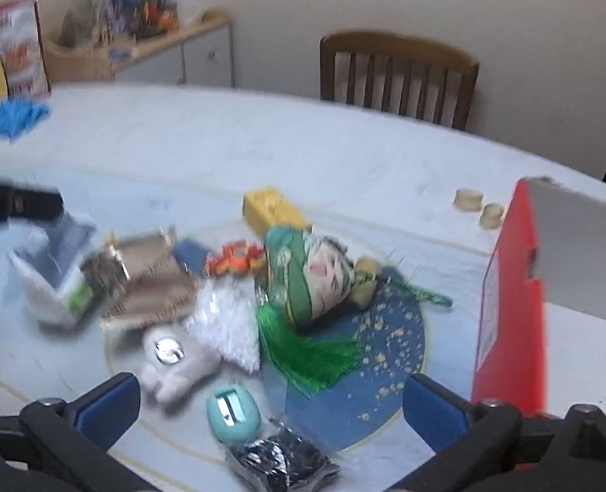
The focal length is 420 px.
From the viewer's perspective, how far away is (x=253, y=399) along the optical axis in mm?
253

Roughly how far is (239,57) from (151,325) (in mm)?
1253

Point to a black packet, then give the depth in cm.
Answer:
(281, 461), 20.8 cm

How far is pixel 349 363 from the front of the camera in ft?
0.962

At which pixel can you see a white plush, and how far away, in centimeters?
(174, 363), 26.0 centimeters

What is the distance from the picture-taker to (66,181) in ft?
1.607

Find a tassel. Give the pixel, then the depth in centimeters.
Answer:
(313, 277), 30.2 centimeters

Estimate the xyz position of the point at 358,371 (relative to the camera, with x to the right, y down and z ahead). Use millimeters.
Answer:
(40, 87, 290)

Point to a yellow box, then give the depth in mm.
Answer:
[275, 210], 383 mm

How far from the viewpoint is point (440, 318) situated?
0.332 m

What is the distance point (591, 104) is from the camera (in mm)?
1061

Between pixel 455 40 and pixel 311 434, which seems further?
pixel 455 40

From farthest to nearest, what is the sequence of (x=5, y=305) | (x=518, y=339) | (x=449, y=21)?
(x=449, y=21), (x=5, y=305), (x=518, y=339)

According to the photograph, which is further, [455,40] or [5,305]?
[455,40]

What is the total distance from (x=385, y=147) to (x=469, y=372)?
1.155ft

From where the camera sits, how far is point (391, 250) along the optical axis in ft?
1.301

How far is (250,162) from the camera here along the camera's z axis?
520mm

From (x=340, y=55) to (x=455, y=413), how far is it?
1253mm

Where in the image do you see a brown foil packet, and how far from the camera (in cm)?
[154,282], 30.0 cm

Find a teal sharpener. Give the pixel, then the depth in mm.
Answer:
[233, 412], 240 mm

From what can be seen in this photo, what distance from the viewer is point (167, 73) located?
1.015 m

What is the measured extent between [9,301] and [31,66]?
2.177ft

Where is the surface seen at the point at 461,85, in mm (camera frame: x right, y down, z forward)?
(447, -455, 1093)
